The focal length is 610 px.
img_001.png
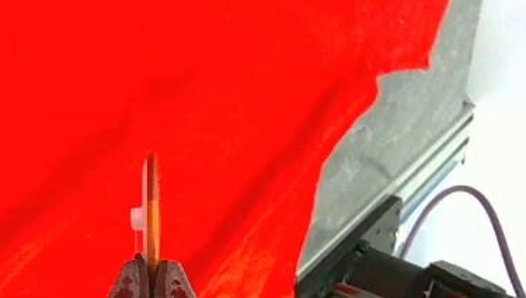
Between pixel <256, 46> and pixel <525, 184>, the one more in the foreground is pixel <256, 46>.
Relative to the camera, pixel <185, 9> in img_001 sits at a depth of 28.0 centimetres.
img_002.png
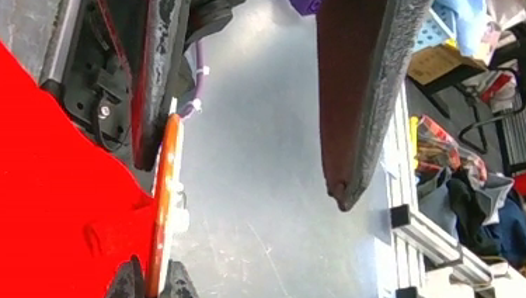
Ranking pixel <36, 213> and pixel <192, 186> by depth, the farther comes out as pixel <192, 186>.
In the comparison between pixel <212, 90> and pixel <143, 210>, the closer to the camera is pixel <143, 210>.
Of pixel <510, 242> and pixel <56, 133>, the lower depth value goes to pixel <56, 133>.
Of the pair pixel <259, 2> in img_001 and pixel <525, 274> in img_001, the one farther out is pixel <525, 274> in img_001.
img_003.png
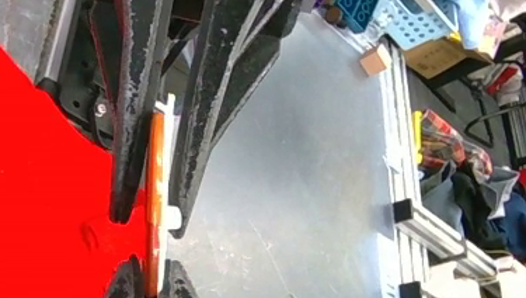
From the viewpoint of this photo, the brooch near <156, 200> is 11.9 centimetres away.
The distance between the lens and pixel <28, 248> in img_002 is 37.5 centimetres.
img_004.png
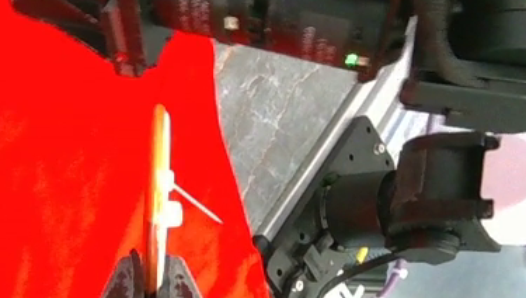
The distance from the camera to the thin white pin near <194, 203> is 42.8 centimetres.
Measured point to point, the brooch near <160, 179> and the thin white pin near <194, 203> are 31.8 centimetres apart.
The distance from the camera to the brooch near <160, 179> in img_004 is 11.3 centimetres.
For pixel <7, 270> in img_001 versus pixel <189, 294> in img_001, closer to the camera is pixel <189, 294> in img_001.
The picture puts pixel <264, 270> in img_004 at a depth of 47.1 centimetres.
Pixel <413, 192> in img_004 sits 45.0 centimetres from the camera.
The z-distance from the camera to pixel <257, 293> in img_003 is 54.9 centimetres.
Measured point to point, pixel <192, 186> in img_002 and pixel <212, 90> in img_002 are 11.7 centimetres apart.
